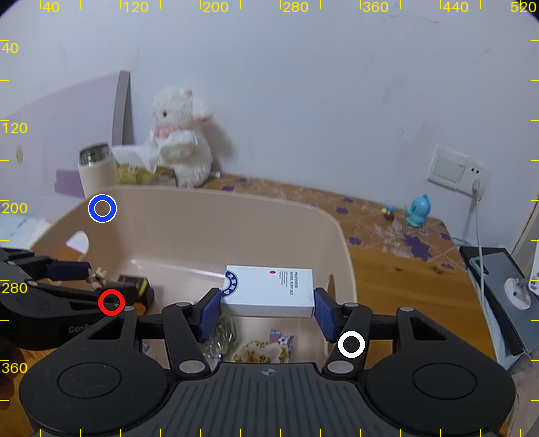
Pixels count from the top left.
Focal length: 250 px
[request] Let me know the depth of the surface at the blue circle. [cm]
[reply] From the look of it, the surface at the blue circle is 27.6 centimeters from the camera.
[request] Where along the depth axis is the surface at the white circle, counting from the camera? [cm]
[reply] The camera is separated from the surface at the white circle by 6.8 centimeters.
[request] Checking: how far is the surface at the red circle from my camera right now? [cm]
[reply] The surface at the red circle lies at roughly 14.6 centimeters from the camera.
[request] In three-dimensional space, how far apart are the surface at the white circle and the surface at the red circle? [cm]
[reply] From the surface at the white circle to the surface at the red circle it is 15.4 centimeters.
